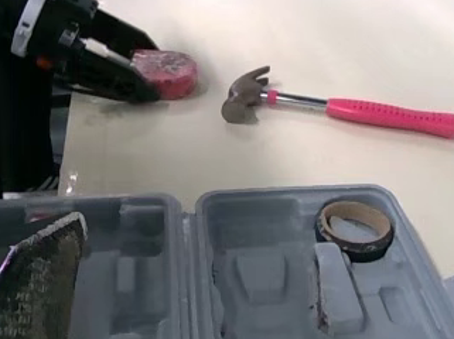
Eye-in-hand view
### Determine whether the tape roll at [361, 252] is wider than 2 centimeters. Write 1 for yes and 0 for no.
1

